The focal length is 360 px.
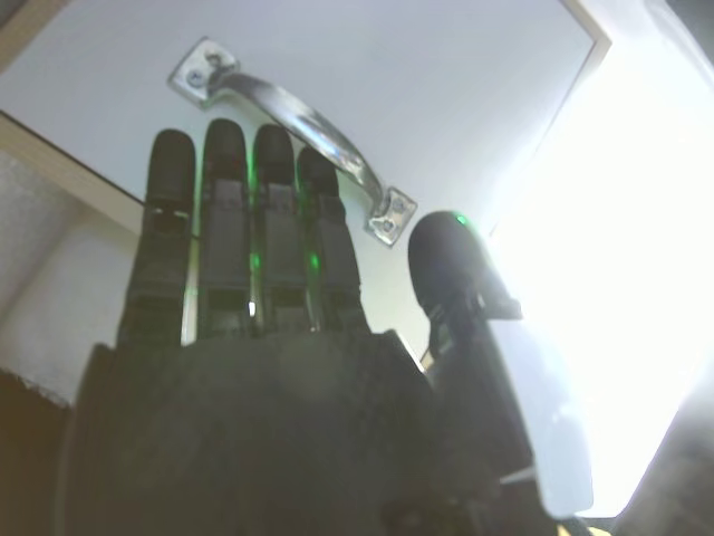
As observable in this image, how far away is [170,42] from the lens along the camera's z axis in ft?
0.578

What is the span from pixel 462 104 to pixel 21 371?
46.5cm

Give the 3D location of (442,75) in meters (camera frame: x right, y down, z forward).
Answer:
(0.053, -0.136, 0.223)

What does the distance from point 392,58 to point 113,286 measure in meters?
0.322

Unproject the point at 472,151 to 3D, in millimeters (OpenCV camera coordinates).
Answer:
(75, -90, 233)

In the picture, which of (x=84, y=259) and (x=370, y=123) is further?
(x=84, y=259)

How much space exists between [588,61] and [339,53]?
18.6 centimetres

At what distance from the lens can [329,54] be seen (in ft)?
0.666

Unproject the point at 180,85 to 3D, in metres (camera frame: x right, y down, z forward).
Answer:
(-0.092, -0.105, 0.179)

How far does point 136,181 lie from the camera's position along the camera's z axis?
6.83 inches

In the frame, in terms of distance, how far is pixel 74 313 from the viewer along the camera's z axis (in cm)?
33.4

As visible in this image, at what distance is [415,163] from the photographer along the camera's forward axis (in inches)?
8.74

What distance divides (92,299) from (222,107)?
264mm

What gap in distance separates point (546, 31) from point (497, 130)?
83 millimetres

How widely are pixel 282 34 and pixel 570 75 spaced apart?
0.202 meters

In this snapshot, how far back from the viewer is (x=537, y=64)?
9.42 inches

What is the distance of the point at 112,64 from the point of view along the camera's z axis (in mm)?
169

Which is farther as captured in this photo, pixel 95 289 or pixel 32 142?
pixel 95 289

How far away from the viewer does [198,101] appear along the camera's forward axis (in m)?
0.181

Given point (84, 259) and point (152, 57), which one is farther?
point (84, 259)

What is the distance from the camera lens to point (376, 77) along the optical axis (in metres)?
0.212
